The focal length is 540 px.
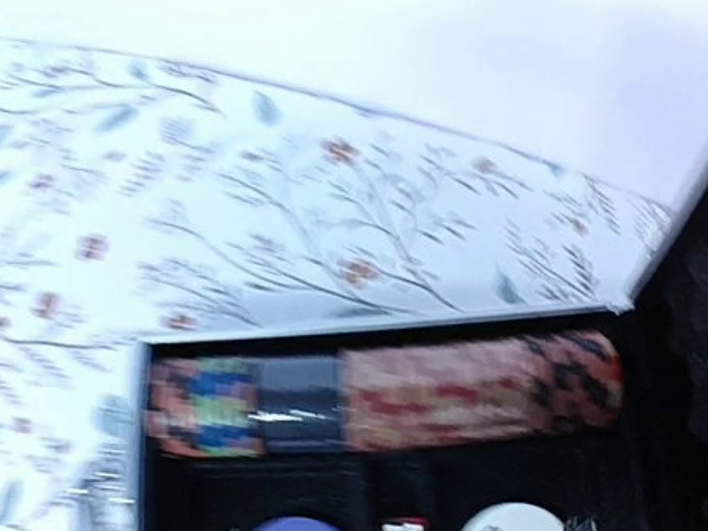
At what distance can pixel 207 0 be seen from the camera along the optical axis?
278mm

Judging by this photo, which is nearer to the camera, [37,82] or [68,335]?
[68,335]

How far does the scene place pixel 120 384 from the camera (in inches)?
9.21

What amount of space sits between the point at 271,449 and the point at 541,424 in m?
0.10

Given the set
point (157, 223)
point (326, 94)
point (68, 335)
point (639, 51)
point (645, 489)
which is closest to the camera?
point (645, 489)

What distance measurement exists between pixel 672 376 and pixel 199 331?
0.20 meters

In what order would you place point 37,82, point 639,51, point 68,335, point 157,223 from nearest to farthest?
point 639,51 → point 68,335 → point 157,223 → point 37,82

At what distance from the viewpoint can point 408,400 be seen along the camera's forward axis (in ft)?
0.60

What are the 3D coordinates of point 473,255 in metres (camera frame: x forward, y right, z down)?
(0.258, 0.058, -0.005)

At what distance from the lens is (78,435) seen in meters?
0.22

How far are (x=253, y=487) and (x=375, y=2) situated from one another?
226mm

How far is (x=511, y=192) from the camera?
27.4 cm

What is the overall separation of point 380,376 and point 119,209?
183mm

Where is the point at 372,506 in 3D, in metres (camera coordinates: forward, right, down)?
(0.190, 0.006, 0.091)

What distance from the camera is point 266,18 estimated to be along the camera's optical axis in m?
0.28

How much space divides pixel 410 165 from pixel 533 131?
2.71 inches

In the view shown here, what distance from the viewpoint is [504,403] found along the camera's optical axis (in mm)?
182

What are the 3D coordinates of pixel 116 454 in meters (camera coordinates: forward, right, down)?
(0.218, -0.109, 0.084)

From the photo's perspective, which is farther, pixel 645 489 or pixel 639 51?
pixel 639 51

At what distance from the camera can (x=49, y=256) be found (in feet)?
0.88

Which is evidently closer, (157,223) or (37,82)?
(157,223)

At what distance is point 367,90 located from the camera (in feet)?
0.97
